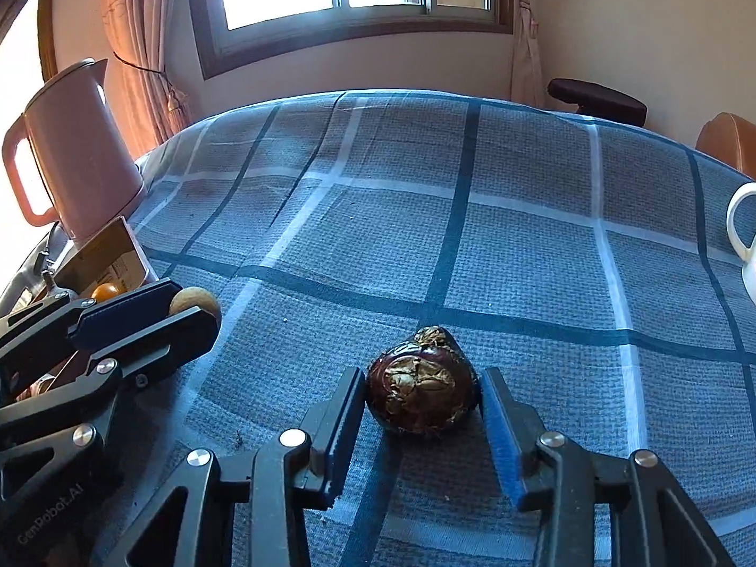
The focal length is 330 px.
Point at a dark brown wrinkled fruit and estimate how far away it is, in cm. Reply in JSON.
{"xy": [422, 389], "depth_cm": 10.8}
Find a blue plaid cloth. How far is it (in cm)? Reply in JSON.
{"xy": [568, 245], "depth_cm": 20.0}
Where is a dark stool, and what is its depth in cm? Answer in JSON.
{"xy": [597, 101], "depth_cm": 131.7}
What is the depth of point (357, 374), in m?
0.114
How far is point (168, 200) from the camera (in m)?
0.272
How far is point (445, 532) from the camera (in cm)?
9.5
